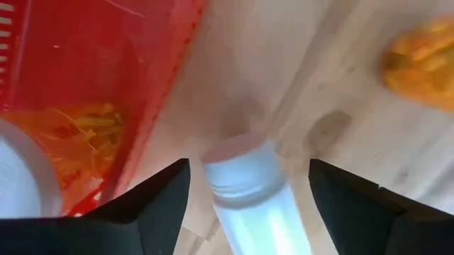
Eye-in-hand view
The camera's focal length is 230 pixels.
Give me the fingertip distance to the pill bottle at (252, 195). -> The pill bottle at (252, 195) is located 1.4 centimetres from the end effector's fingertips.
